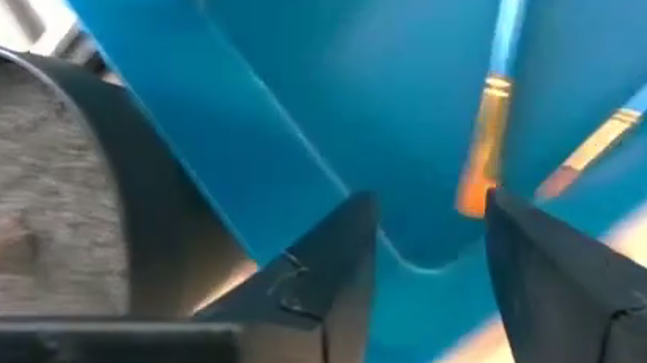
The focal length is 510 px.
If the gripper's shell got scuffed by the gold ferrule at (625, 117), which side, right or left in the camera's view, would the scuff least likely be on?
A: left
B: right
A
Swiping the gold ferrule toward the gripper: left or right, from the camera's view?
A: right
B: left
B
